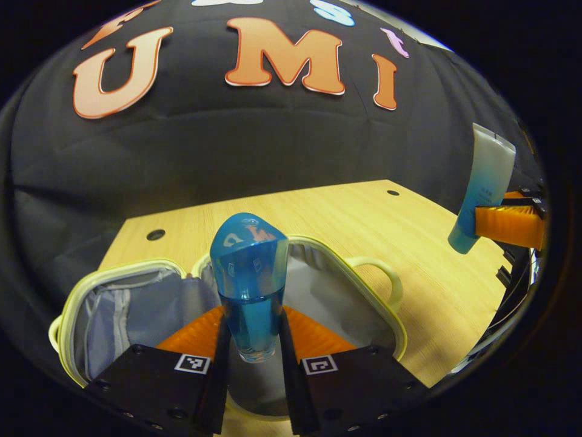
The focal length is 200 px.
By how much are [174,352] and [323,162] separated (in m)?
0.712

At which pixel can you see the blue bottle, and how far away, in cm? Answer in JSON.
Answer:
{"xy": [249, 285], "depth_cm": 9.1}

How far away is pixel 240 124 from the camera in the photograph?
1.519ft

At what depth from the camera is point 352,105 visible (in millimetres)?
563

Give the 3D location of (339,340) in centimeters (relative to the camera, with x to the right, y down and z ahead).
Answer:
(3.1, 7.7, 8.9)

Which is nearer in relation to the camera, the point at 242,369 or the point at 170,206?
the point at 242,369

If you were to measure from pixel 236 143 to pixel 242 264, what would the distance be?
0.506 m

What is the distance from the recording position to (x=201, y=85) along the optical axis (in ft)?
1.113

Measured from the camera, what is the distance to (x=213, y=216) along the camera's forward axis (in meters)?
0.544

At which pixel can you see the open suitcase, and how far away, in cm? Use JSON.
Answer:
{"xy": [192, 298], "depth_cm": 20.5}

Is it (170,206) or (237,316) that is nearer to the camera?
(237,316)

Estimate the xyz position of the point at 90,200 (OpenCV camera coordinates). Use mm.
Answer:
(-618, -71, 360)

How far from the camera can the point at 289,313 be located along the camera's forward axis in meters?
0.126

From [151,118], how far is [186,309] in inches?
19.68

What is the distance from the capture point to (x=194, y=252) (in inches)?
15.70

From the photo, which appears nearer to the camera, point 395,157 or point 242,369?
point 242,369

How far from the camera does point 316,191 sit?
715 mm

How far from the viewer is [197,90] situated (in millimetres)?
345

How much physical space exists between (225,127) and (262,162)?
17.3 cm
